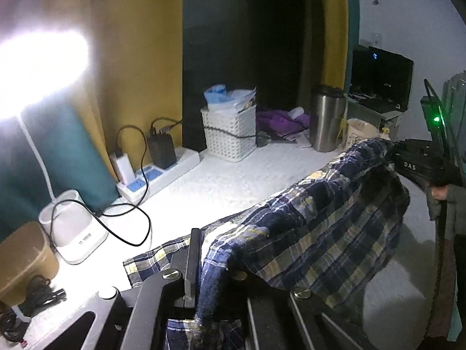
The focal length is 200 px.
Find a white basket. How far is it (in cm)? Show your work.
Pixel: (228, 147)
Edge pixels: (205, 136), (255, 132)
Apparent span = √((255 − 205)² + (136 − 132)²) = 50 px
Actual span ≈ 12.0 cm
Depth = focal length × actual span / apparent span = 200 × 12.0 / 50 = 48.0 cm
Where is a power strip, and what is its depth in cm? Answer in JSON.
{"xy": [159, 178], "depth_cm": 40.1}
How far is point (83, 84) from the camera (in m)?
0.213
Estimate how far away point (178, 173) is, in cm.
43.3
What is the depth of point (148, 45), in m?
0.286
